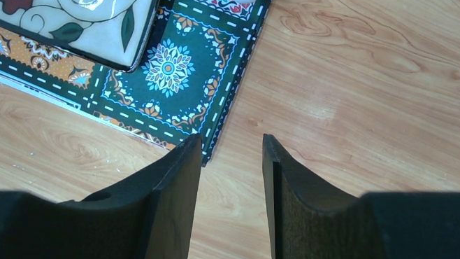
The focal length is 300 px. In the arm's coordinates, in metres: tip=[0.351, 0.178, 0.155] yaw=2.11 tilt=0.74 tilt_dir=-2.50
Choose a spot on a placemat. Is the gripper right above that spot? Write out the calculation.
Placemat: at (164, 101)
Where the gripper would land: (249, 103)
Offset right in the image ≈ -0.081 m
Offset up in the image ≈ 0.002 m
Image right, in the arm's axes = (cos(yaw), sin(yaw)) = (cos(2.11), sin(2.11)) = (-0.513, 0.858)
Image up, in the arm's axes = (-sin(yaw), cos(yaw)) = (-0.858, -0.513)
Move = offset right × image right + offset up × image up = -0.081 × (-0.513, 0.858) + 0.002 × (-0.858, -0.513) = (0.040, -0.071) m
Goal = tip + move = (0.351, 0.178) + (0.040, -0.071) = (0.391, 0.107) m
Length of the move = √(0.040² + (-0.071)²) = 0.081 m
Lined up (within 0.02 m)? 0.081 ≥ 0.02, so no
